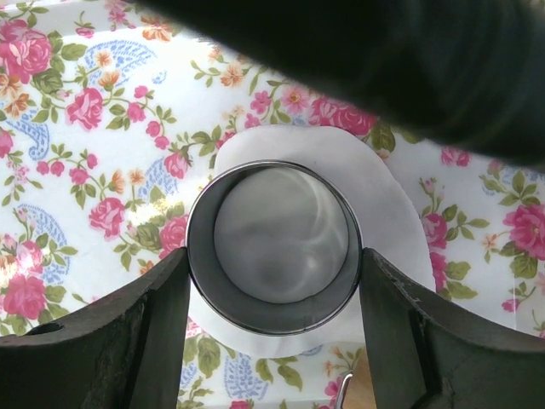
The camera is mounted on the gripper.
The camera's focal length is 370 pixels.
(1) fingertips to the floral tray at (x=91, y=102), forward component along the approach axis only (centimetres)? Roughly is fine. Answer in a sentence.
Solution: Moving straight along its axis, the tool tip reaches the level of the floral tray at (x=91, y=102) after 7 centimetres.
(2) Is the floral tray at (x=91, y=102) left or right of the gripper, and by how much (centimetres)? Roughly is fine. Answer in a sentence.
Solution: The left-right offset of the floral tray at (x=91, y=102) with respect to the end effector is 9 centimetres left.
